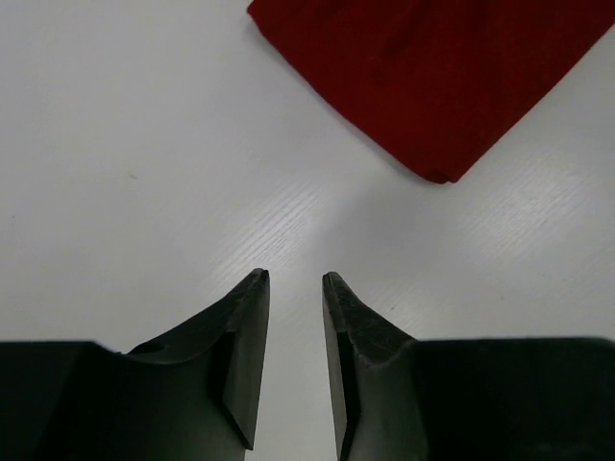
what depth is the red t-shirt near (x=432, y=78) at
About 25.8 centimetres
what depth is pixel (x=312, y=123) at
About 28.2 centimetres
what depth is pixel (x=208, y=258) at
About 29.4 centimetres
what depth is pixel (x=539, y=139) at
About 27.1 centimetres
what depth is pixel (x=182, y=62) at
About 28.7 centimetres
